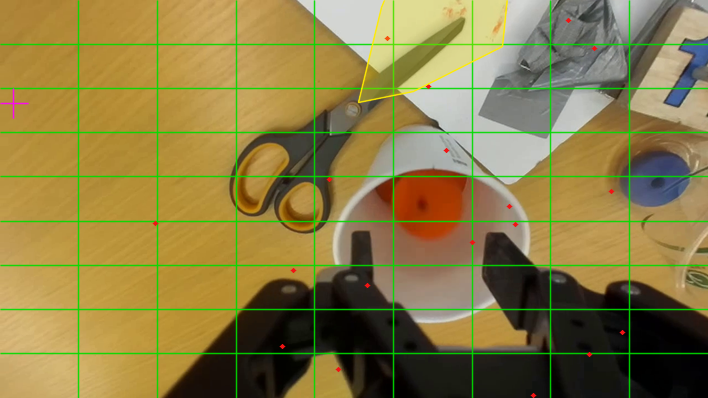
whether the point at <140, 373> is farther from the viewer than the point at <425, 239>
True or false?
true
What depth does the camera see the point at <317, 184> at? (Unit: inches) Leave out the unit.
11.4
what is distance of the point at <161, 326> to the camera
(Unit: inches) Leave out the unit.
15.4
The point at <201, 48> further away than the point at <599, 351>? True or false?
true
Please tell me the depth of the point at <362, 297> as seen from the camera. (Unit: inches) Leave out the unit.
4.5
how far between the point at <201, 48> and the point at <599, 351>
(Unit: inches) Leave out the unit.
10.5
